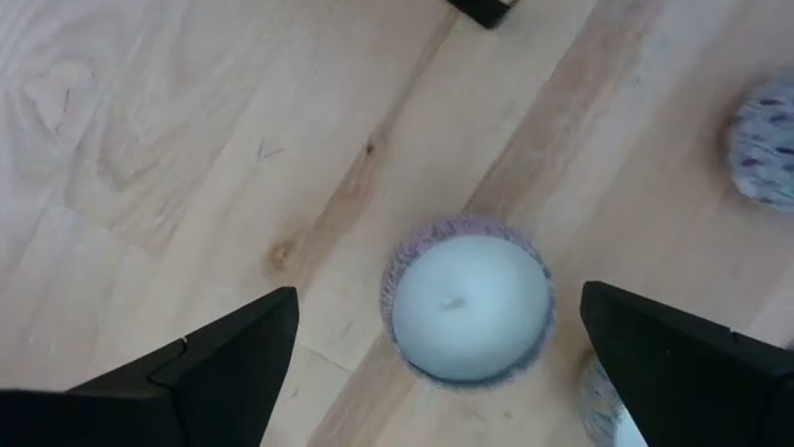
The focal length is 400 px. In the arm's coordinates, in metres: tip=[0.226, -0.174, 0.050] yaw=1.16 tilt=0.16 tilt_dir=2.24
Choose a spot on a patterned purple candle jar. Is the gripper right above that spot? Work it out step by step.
Patterned purple candle jar: at (467, 292)
Spot straight below the gripper: (423, 266)
Offset right in the image: about 0.015 m
Offset up in the image: about -0.009 m
Image right, in the arm's axes = (cos(yaw), sin(yaw)) = (cos(1.16), sin(1.16)) = (0.399, 0.917)
Image up, in the arm's axes = (-sin(yaw), cos(yaw)) = (-0.917, 0.399)
Move = offset right * image right + offset up * image up = 0.015 * (0.399, 0.917) + (-0.009) * (-0.917, 0.399) = (0.014, 0.010) m
New position = tip + move = (0.226, -0.174) + (0.014, 0.010) = (0.240, -0.164) m
Length of the move = sqrt(0.014^2 + 0.010^2) = 0.017 m
Lined up (within 0.02 m)? 0.017 < 0.02, so yes
